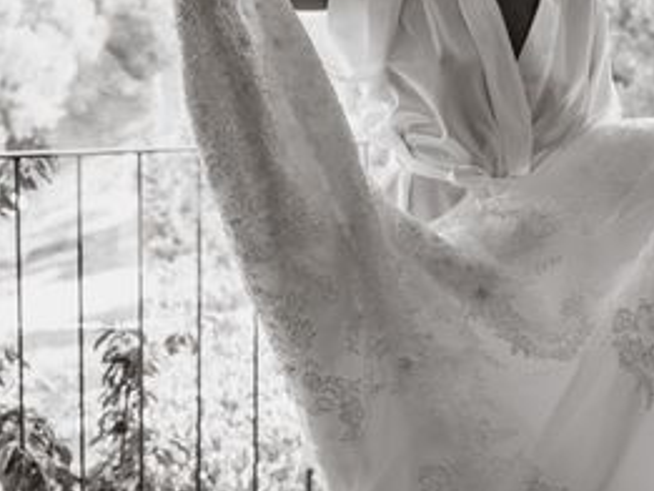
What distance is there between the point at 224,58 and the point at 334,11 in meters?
0.29

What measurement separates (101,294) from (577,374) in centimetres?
170

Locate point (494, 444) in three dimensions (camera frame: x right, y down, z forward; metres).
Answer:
(0.22, 0.26, 2.08)

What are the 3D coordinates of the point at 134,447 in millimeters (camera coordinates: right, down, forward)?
(-438, 461, 3689)

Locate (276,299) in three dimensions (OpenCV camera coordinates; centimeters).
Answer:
(-6, 7, 205)

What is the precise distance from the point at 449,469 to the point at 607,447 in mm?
213

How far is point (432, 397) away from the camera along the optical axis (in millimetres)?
2085

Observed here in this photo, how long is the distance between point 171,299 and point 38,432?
16.3 inches

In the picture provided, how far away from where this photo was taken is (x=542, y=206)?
222cm

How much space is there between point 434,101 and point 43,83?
1.35m

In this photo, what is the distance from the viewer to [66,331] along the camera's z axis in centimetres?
356

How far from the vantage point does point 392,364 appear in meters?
2.08

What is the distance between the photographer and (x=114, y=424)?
12.0 feet

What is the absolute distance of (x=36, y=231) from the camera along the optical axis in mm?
3473

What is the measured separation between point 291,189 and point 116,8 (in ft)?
4.60

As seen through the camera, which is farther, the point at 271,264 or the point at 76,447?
the point at 76,447

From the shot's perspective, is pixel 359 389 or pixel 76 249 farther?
pixel 76 249

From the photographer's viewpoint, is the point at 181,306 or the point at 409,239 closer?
the point at 409,239

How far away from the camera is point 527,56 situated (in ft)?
7.48

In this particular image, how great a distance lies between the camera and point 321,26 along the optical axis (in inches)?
91.7

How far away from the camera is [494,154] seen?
7.40 feet
